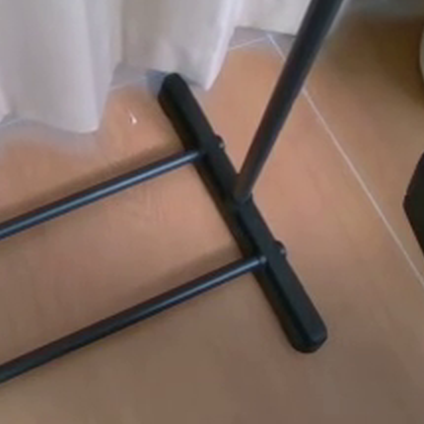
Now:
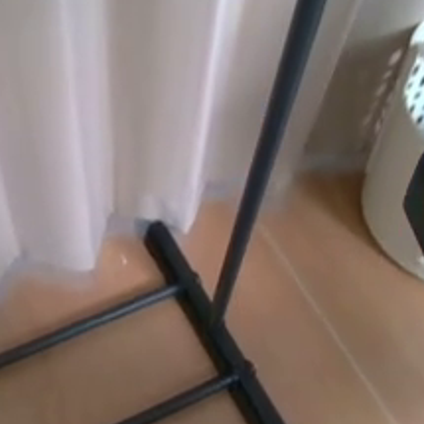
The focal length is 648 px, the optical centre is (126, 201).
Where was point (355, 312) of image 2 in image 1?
[406, 186]
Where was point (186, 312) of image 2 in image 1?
[206, 182]
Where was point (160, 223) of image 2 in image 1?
[178, 77]
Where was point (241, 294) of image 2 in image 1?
[273, 165]
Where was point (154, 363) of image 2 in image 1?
[167, 242]
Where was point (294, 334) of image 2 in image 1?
[333, 210]
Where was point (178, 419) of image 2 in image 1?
[194, 306]
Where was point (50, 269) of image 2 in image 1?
[45, 129]
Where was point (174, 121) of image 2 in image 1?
out of view
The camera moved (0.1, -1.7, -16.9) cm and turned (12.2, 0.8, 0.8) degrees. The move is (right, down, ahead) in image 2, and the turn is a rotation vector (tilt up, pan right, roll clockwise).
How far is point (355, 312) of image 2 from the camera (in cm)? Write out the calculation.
Match in image 1: (406, 186)
Lens distortion: small
Corrected for the turn = (406, 186) rotated by (-12.2, -0.8, -0.8) degrees = (401, 321)
Shift in x = 401 - 355 = 46 px
Pixels from centre = 401 - 126 = 275 px
Depth = (focal length * move right - pixels from centre * move ahead) / shift = (648 * 0.1 - 275 * (-16.9)) / 46 = (64.8 - (-4647.5)) / 46 = 4712.3 / 46 = 102.4 cm
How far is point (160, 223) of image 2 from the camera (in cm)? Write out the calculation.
Match in image 1: (178, 77)
Lens distortion: small
Corrected for the turn = (178, 77) rotated by (-12.2, -0.8, -0.8) degrees = (167, 216)
Shift in x = 167 - 160 = 7 px, too small to triangulate
Estimated depth ~ 108.2 cm
